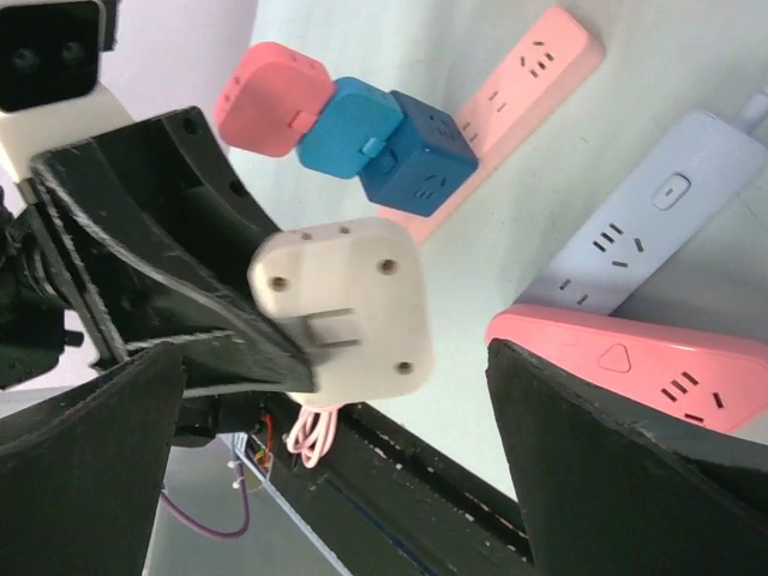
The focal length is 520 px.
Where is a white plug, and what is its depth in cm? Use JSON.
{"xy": [705, 161], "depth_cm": 24.9}
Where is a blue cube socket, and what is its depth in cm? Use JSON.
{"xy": [426, 162], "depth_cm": 34.1}
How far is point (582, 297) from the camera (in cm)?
29.3
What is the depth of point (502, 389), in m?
0.137
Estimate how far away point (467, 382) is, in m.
0.390
